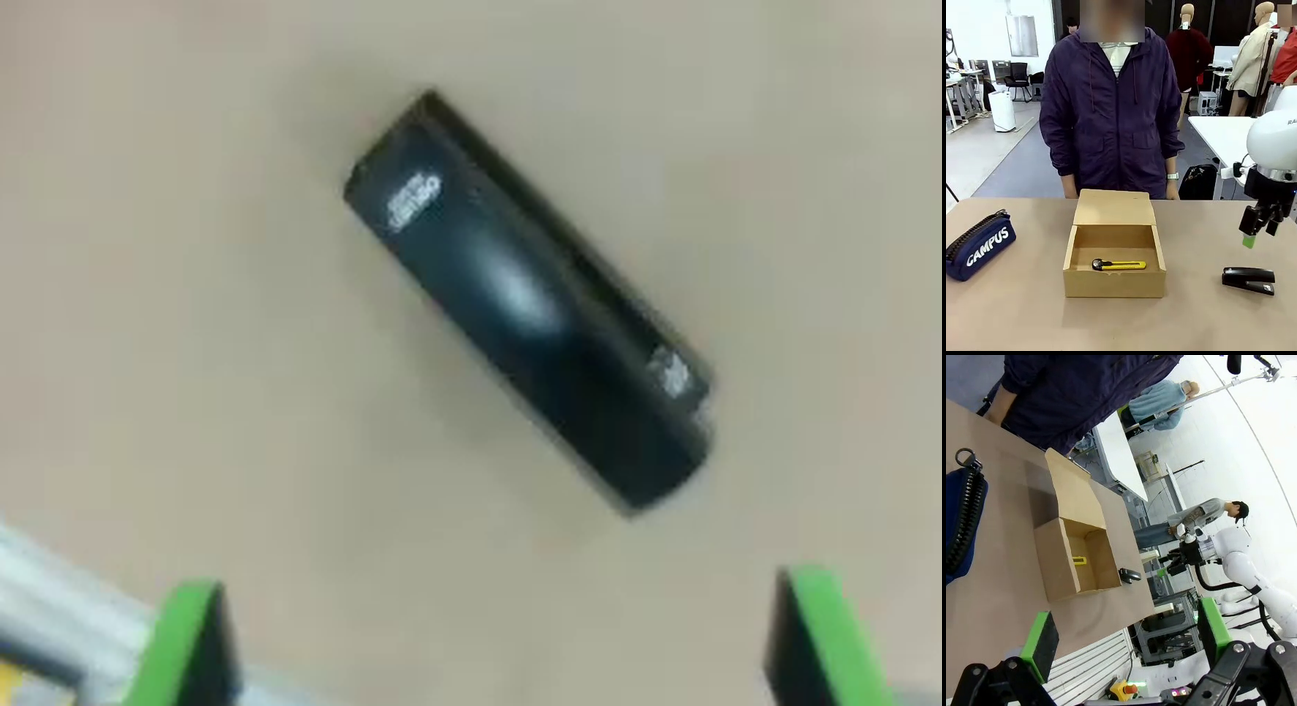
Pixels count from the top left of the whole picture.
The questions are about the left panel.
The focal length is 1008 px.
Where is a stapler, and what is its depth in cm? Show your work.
Location: (530, 303)
Endpoints: (385, 131), (696, 472)
Size in pixels = √((696 - 385)² + (472 - 131)²) = 462 px
Real size ≈ 11.5 cm
Distance from the camera = focal length × real size / size in pixels = 1008 × 11.5 / 462 = 25.1 cm
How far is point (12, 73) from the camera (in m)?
0.27
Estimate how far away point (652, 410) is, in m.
0.24
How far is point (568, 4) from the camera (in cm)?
25.7
